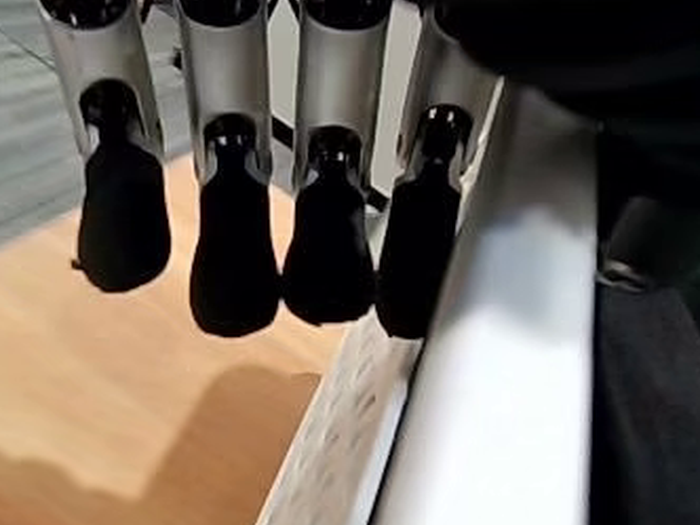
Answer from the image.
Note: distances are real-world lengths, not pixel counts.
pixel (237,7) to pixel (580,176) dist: 0.055 m
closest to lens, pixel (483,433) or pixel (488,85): Pixel (483,433)
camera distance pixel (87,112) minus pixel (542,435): 0.057 m
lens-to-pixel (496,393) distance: 0.068 m
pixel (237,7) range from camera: 0.097 m
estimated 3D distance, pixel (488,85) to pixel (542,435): 0.055 m
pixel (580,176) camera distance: 0.092 m
